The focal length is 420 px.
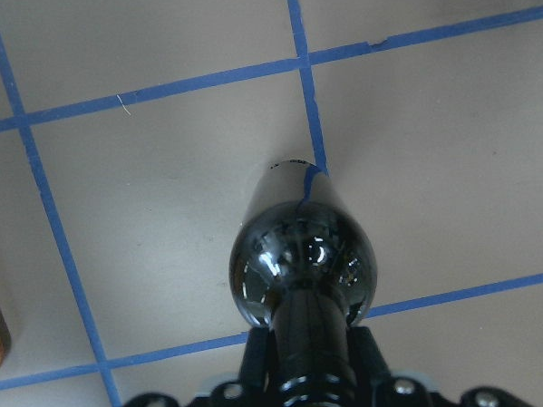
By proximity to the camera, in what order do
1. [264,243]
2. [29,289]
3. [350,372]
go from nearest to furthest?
[350,372], [264,243], [29,289]

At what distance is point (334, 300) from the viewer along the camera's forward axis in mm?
179

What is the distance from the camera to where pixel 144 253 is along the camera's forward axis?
1.266 ft

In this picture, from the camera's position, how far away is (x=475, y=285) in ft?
1.313

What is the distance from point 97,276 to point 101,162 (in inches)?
4.20

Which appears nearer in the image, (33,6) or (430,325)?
(33,6)

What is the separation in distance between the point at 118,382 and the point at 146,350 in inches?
1.81

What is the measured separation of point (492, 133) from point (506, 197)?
0.198 ft

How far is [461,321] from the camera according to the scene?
0.409 meters

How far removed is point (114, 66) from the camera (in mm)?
346

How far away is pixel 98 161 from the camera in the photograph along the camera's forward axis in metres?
0.365

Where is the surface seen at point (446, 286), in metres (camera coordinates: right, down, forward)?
(0.166, 0.079, 0.400)

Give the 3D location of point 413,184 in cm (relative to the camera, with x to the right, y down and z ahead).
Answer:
(12.7, -1.7, 37.5)

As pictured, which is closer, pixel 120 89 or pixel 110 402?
pixel 120 89

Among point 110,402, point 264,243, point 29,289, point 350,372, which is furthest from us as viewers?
point 110,402

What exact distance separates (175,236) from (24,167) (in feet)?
0.462

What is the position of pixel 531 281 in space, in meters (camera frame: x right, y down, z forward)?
(0.249, 0.075, 0.400)

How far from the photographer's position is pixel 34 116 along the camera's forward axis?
1.164ft

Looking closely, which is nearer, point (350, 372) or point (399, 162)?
point (350, 372)

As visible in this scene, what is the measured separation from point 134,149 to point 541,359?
44.4cm

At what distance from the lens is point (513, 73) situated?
1.159 feet

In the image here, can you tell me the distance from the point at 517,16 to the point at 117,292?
423mm

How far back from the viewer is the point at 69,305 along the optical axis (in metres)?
0.397
